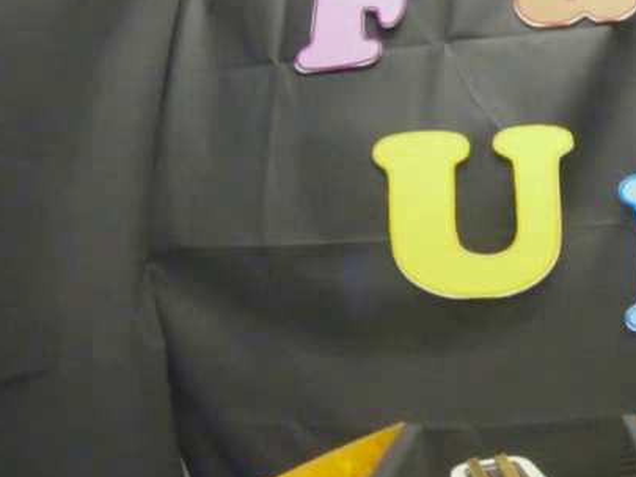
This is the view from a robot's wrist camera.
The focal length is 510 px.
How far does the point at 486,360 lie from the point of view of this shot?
About 84.5cm.
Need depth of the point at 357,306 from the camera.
About 93.4cm.
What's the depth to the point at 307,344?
About 97.3cm.
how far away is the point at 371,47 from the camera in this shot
About 94.7cm.
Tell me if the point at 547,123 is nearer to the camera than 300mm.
No.
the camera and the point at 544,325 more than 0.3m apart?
Yes.
